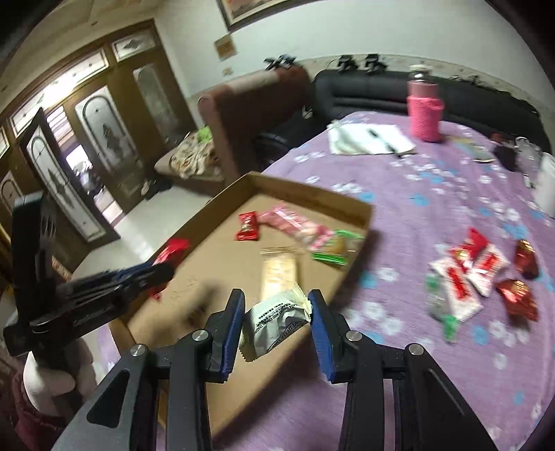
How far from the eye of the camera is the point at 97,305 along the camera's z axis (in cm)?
9.5

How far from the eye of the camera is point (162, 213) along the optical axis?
2.098 meters

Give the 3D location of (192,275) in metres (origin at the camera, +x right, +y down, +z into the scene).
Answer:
(-0.105, 0.046, 0.258)

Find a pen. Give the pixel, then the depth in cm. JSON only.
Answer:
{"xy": [389, 146], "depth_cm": 37.0}

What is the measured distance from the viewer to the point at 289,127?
125.5cm

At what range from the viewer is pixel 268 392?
5.96 inches

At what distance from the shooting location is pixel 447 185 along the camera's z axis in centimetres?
25.4

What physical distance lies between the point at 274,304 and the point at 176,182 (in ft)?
8.462

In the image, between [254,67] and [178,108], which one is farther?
[178,108]

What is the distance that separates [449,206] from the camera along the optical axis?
227 mm

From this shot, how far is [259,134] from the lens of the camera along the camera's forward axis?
4.230 ft

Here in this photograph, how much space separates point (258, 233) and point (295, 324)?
0.183 metres

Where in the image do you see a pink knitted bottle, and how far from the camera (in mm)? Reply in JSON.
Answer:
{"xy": [425, 111], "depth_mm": 313}

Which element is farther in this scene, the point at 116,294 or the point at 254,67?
the point at 254,67

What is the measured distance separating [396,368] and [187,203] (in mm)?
2265

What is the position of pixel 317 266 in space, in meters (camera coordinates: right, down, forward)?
(0.047, 0.029, 0.226)

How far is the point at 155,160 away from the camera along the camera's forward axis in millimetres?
2558

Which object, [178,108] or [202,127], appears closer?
[178,108]

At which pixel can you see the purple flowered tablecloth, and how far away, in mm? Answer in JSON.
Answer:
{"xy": [434, 208], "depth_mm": 236}

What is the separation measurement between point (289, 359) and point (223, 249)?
0.164 metres
